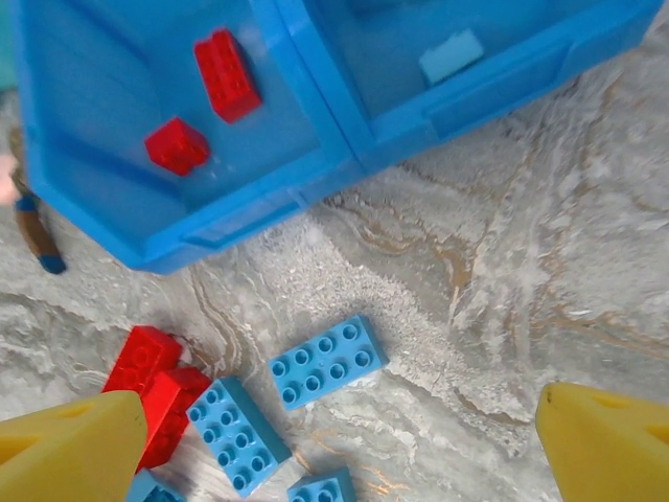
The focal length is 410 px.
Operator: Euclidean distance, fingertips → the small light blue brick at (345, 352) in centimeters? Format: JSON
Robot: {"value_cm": 13.9}
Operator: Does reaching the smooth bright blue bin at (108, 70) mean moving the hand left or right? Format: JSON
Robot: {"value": "left"}
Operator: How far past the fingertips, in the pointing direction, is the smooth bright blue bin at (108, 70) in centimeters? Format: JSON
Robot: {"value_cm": 24.9}
